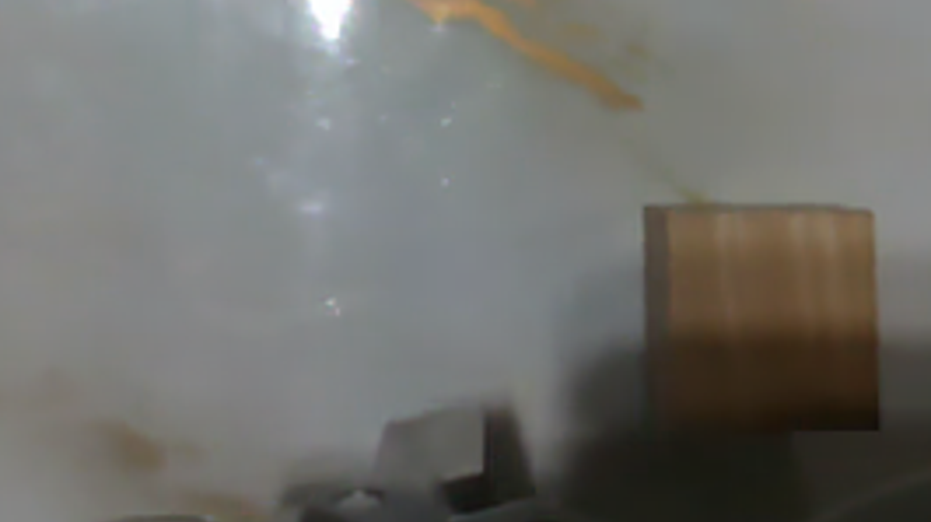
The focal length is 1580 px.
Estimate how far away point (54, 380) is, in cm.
24.8
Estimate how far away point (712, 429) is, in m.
0.222
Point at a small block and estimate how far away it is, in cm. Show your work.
Pixel: (764, 313)
Edges: (761, 208), (761, 432)
Span in the image = 432 − 208 = 224 px
Actual span ≈ 3.1 cm
Distance = focal length × actual span ÷ span in the image = 1580 × 3.1 ÷ 224 = 21.9 cm
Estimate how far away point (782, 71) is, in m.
0.254
